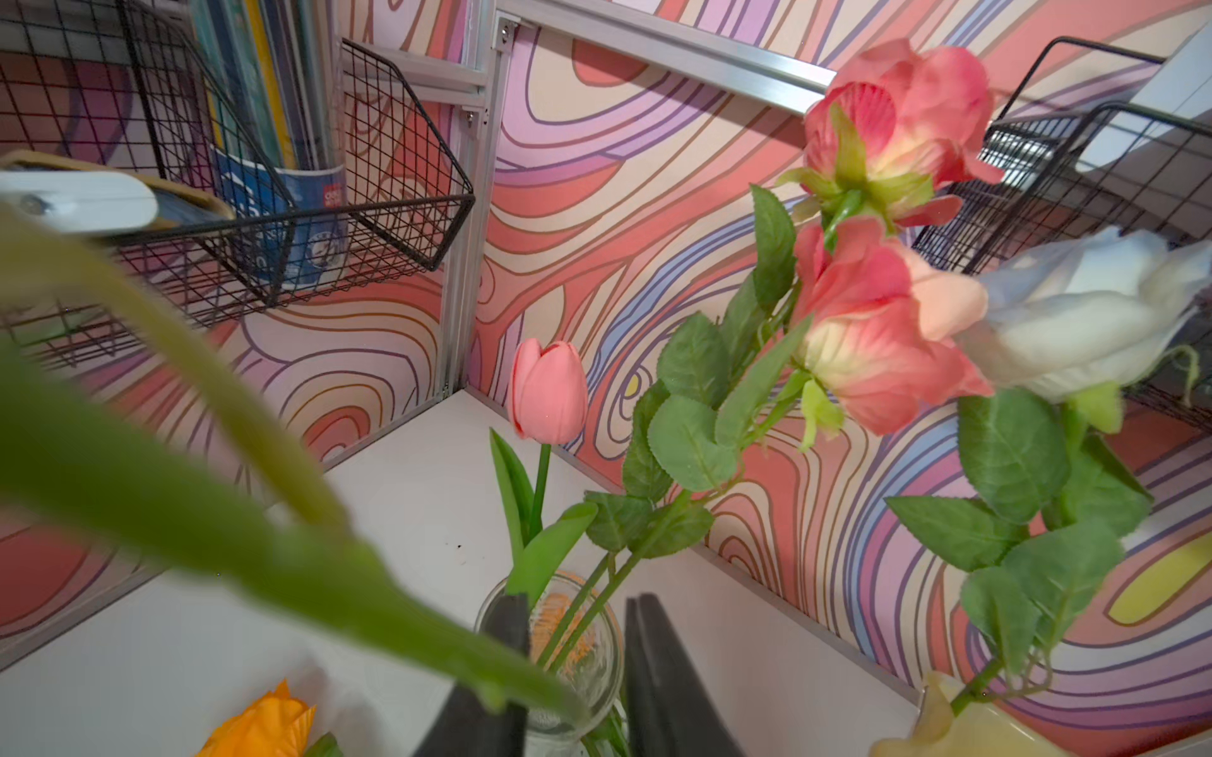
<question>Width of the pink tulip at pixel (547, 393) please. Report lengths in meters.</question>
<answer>The pink tulip at pixel (547, 393) is approximately 0.036 m in width.</answer>
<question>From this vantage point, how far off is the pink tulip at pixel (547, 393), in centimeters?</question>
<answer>Relative to the camera, the pink tulip at pixel (547, 393) sits at a depth of 18.8 cm.</answer>
